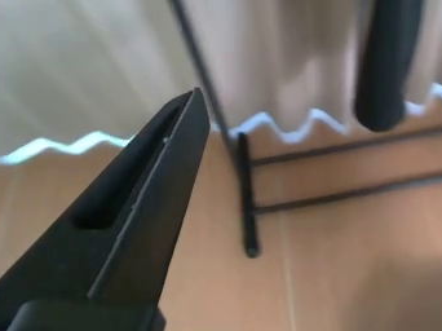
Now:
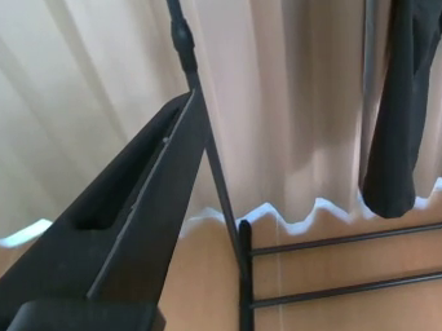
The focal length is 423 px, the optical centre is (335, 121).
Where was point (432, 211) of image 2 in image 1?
[427, 117]
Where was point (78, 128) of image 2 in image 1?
[57, 46]
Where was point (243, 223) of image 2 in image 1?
[239, 135]
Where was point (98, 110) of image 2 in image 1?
[76, 26]
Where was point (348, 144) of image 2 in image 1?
[341, 53]
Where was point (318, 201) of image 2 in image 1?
[313, 111]
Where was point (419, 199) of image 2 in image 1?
[414, 107]
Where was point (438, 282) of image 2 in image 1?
[432, 185]
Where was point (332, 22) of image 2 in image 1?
out of view
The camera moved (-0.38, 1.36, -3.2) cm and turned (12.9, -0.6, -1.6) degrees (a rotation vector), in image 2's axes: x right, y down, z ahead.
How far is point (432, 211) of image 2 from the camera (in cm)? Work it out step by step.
Match in image 1: (427, 117)
Lens distortion: small
Without the rotation = (427, 117) rotated by (-12.9, 0.6, 1.6) degrees = (433, 217)
Disparity in y = 217 − 211 = 6 px, too small to triangulate
Depth by eye ≈ 145.7 cm
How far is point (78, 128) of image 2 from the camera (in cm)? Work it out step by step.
Match in image 1: (57, 46)
Lens distortion: small
Without the rotation = (57, 46) rotated by (-12.9, 0.6, 1.6) degrees = (69, 135)
Disparity in x = 69 − 78 = -9 px, too small to triangulate
Depth by eye ≈ 109.8 cm
